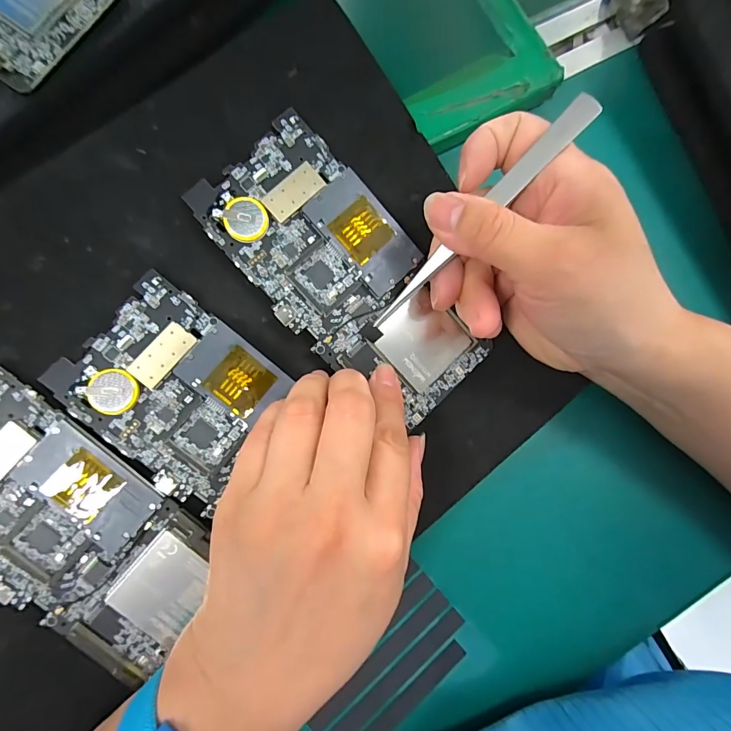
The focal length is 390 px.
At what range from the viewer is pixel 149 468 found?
0.584 ft

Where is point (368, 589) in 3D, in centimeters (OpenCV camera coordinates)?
(0.1, 7.7, 13.6)

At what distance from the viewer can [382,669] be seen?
0.20m

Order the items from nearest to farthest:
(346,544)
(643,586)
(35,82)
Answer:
(346,544) → (35,82) → (643,586)

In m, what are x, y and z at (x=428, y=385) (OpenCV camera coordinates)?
(0.033, 0.010, 0.206)

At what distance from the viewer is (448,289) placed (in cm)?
18.0

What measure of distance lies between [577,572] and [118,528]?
24.4 cm

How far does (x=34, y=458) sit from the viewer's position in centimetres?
17.3

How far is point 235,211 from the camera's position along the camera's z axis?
184mm

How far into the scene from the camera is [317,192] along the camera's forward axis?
191mm

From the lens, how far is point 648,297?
156mm

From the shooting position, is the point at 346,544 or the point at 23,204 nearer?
the point at 346,544

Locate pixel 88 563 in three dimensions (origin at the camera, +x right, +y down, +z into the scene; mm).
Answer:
(-125, 89, 178)

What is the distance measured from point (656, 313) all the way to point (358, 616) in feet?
0.53

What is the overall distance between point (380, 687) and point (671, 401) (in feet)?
0.65

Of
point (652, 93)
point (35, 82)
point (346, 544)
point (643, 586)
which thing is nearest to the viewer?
point (346, 544)

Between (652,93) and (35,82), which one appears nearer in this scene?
(35,82)

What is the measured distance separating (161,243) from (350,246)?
9.0cm

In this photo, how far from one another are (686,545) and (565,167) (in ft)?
0.72

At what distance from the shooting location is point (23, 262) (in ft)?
0.57

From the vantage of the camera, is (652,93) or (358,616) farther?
(652,93)

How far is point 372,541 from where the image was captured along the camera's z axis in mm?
136

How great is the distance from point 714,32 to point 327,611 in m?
0.33
